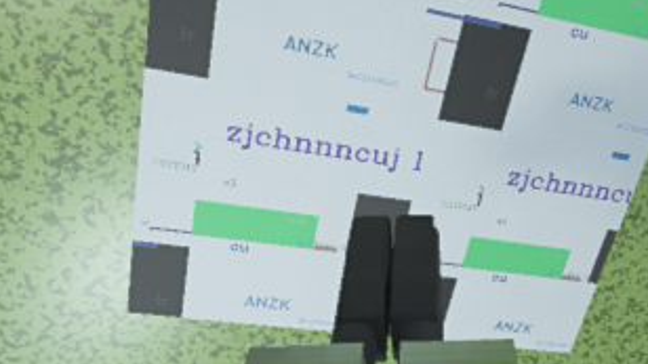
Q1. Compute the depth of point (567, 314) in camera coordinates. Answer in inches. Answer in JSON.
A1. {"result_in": 10.9}

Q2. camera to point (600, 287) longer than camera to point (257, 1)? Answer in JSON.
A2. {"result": true}

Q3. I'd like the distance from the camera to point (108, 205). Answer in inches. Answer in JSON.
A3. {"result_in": 9.9}

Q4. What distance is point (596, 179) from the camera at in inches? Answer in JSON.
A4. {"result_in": 9.6}

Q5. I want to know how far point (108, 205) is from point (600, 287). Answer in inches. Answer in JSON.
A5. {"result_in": 8.8}

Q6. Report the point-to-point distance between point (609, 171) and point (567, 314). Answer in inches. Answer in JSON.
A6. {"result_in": 3.1}

